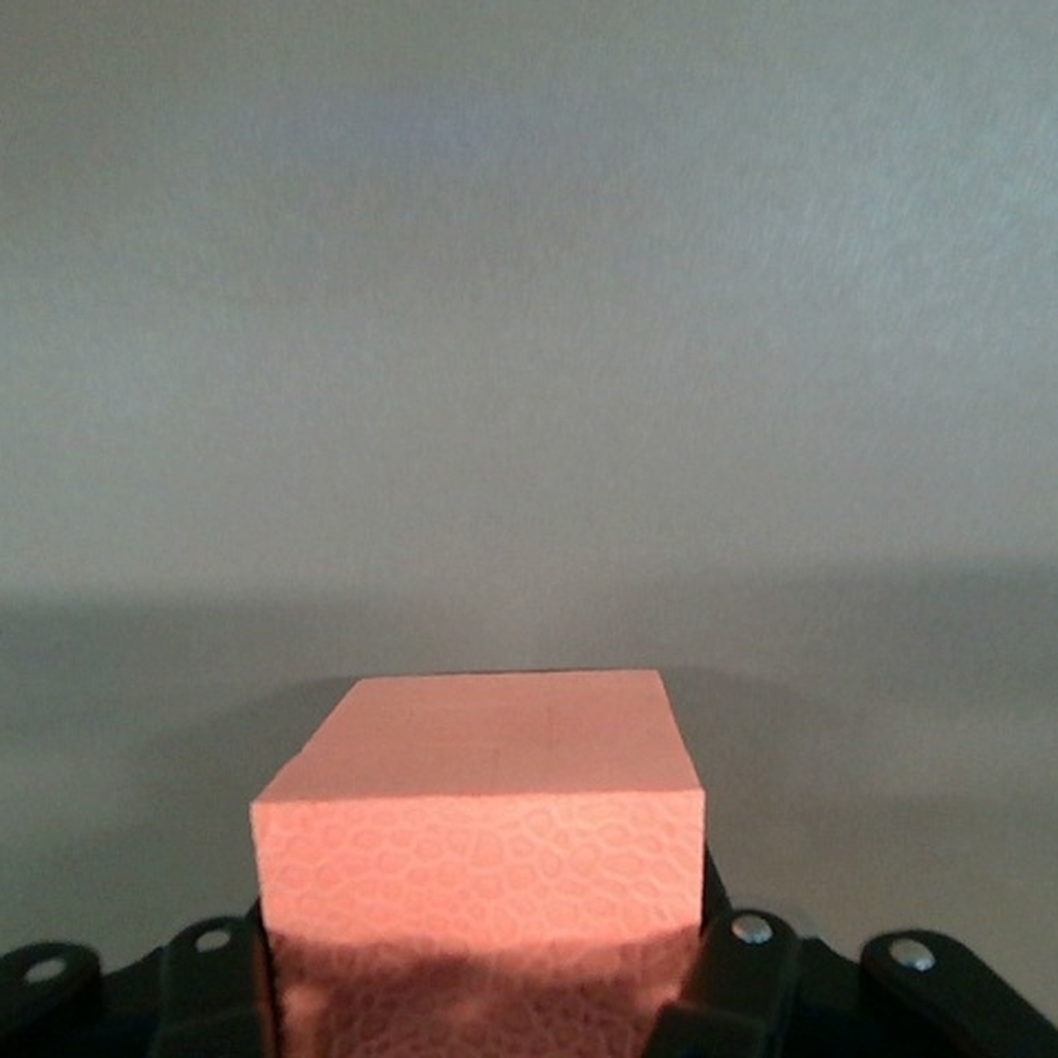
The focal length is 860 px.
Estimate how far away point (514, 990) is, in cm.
11.4
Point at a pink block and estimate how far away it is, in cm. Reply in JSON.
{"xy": [481, 843], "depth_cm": 11.1}
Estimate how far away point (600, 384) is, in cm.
18.7
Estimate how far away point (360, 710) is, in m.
0.160
